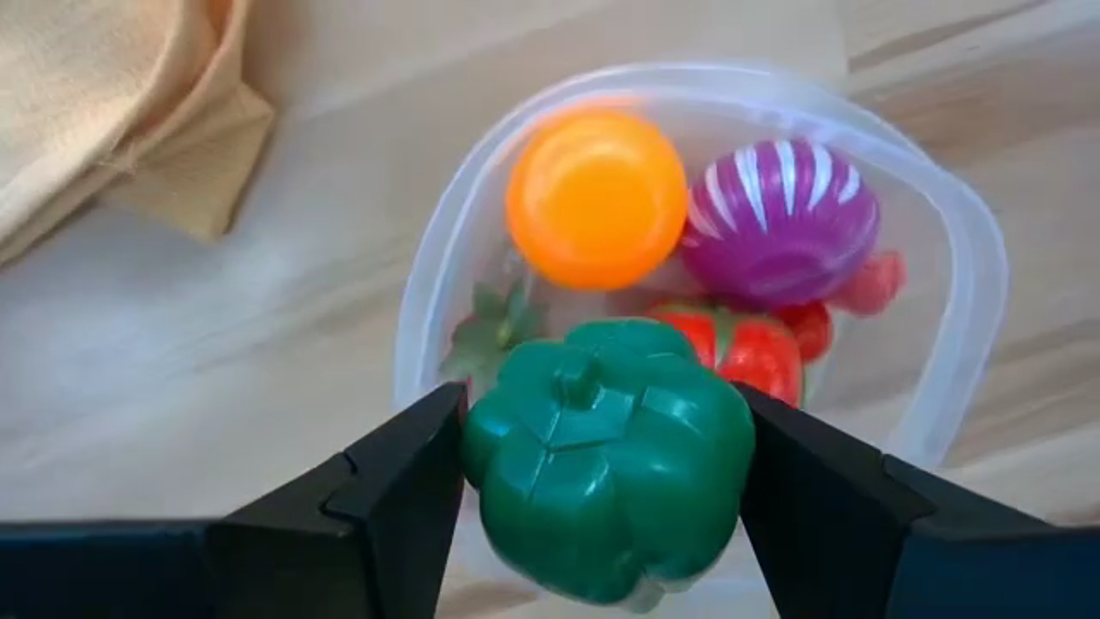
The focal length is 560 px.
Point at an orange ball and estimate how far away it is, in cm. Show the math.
Position in the image: (595, 195)
Endpoints: (575, 287), (619, 109)
Size in pixels = sqrt((619 - 575)**2 + (287 - 109)**2) = 183 px
Actual size ~ 5.2 cm
Distance = focal length * actual size / size in pixels = 560 * 5.2 / 183 = 15.9 cm
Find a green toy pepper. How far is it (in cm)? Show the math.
Position in the image: (612, 456)
Endpoints: (466, 424), (744, 491)
Size in pixels = sqrt((744 - 466)**2 + (491 - 424)**2) = 286 px
Actual size ~ 4.3 cm
Distance = focal length * actual size / size in pixels = 560 * 4.3 / 286 = 8.4 cm
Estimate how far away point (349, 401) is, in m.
0.212
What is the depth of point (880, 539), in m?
0.062
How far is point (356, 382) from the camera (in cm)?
20.9
